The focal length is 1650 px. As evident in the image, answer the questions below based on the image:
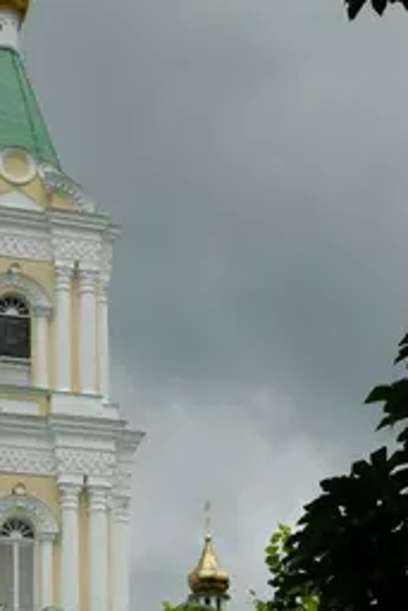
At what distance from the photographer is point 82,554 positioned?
33.5 meters

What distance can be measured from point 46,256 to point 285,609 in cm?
2808

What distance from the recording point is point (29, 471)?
3399 cm

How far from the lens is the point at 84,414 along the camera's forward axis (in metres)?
34.6

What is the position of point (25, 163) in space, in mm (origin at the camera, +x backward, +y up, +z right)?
(-36771, 3124, -3953)

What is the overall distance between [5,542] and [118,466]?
9.67 feet

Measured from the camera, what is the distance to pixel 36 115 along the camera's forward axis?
1546 inches

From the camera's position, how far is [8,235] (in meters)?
36.2

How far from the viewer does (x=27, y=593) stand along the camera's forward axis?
33284mm

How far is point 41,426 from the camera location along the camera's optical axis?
1346 inches

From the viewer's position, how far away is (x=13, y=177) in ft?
120

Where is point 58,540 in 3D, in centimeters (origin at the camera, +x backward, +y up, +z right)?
(-3348, -479, -297)

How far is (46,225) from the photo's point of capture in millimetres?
36455

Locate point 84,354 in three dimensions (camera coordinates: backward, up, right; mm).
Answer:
(-35626, -1051, -2571)
